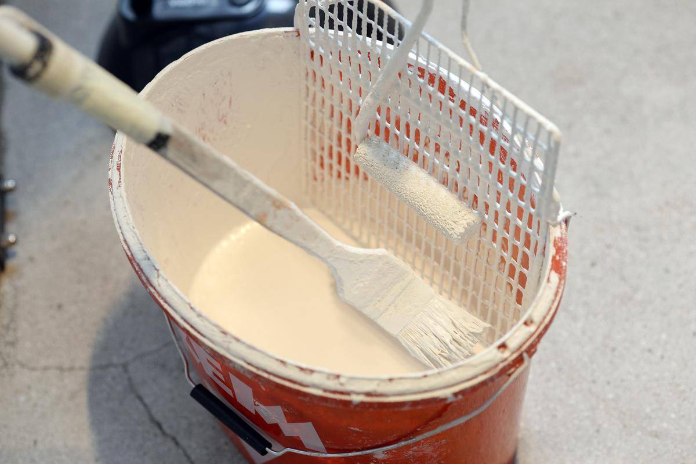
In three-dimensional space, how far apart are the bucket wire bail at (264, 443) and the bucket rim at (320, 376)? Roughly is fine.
5 inches

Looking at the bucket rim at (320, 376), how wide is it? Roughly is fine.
10 inches

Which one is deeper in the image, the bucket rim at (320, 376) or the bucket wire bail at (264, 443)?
The bucket wire bail

